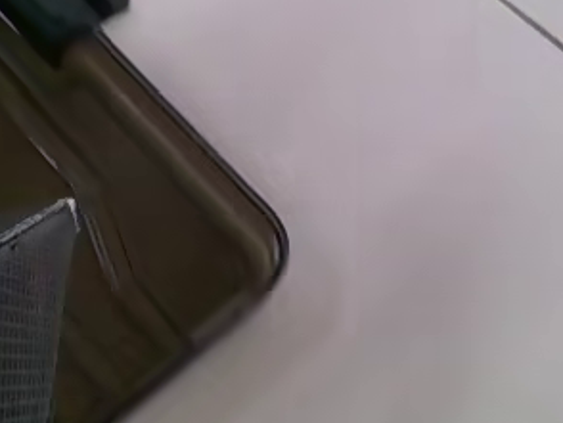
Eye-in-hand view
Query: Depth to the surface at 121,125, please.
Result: Approximately 180 mm.
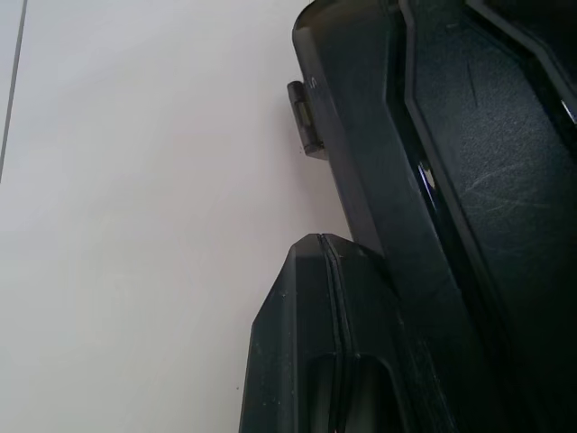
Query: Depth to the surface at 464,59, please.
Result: Approximately 82 mm.
